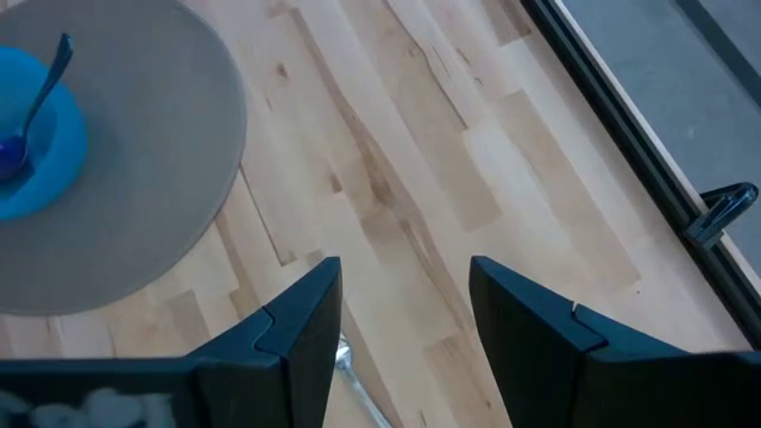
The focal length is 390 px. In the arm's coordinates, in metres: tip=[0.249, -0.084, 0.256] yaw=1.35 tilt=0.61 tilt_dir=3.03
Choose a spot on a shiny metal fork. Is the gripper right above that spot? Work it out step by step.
Shiny metal fork: at (352, 382)
Going straight down, the gripper lands at: (410, 299)
Gap right in the image ≈ -0.054 m
Gap up in the image ≈ -0.075 m
Image right, in the arm's axes = (cos(yaw), sin(yaw)) = (cos(1.35), sin(1.35)) = (0.219, 0.976)
Image up, in the arm's axes = (-sin(yaw), cos(yaw)) = (-0.976, 0.219)
Move = gap right × image right + gap up × image up = -0.054 × (0.219, 0.976) + (-0.075) × (-0.976, 0.219) = (0.061, -0.069) m
New position = tip + move = (0.249, -0.084) + (0.061, -0.069) = (0.310, -0.153) m
Length of the move = √(0.061² + (-0.069)²) = 0.092 m
Lined up (within 0.02 m)? 0.092 ≥ 0.02, so no
